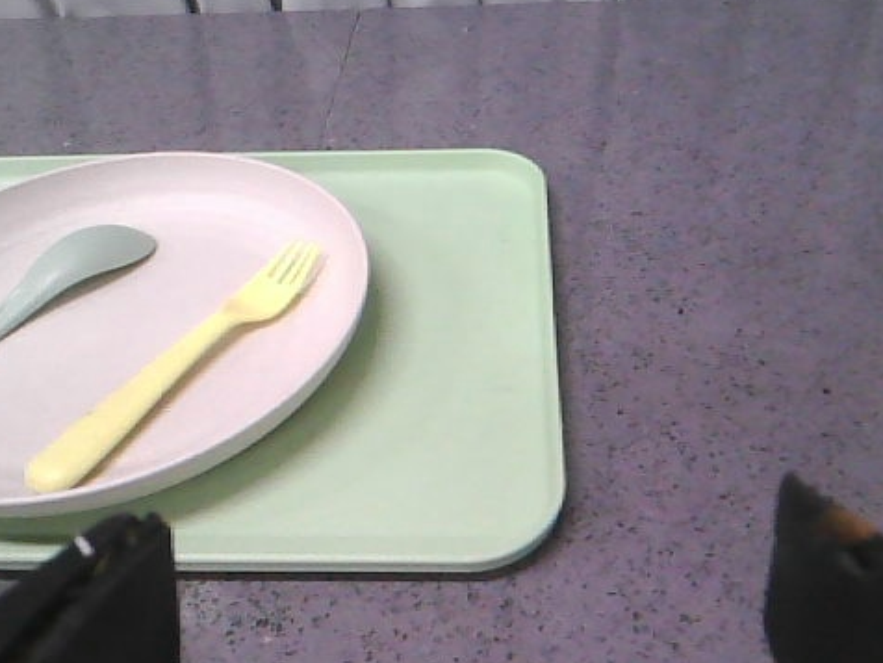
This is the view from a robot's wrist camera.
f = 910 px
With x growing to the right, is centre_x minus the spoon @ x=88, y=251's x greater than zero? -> yes
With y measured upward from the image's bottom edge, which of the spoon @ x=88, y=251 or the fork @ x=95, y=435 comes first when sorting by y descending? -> the spoon
